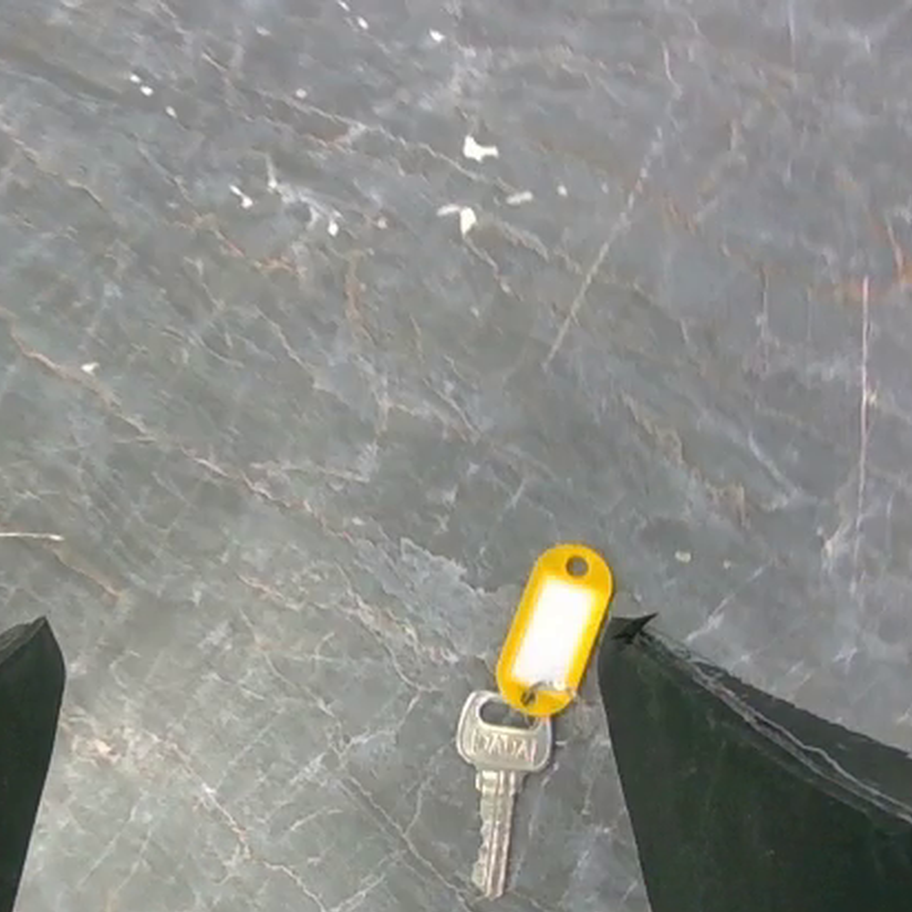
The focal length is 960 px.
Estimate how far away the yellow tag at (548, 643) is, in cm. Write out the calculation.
Physical size ≈ 4.8 cm
Edge pixels: (523, 709), (587, 547)
Size in pixels = sqrt((587 - 523)^2 + (709 - 547)^2) = 174 px
Distance = focal length * physical size / size in pixels = 960 * 4.8 / 174 = 26.5 cm
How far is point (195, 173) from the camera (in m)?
0.32
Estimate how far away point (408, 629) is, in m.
0.27
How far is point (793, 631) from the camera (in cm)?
25.2
